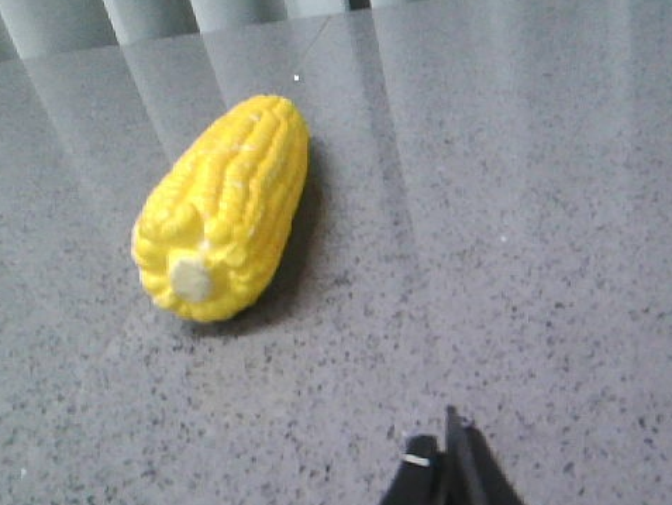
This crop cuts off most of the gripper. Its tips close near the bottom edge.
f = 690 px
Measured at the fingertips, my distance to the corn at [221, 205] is 155 mm.
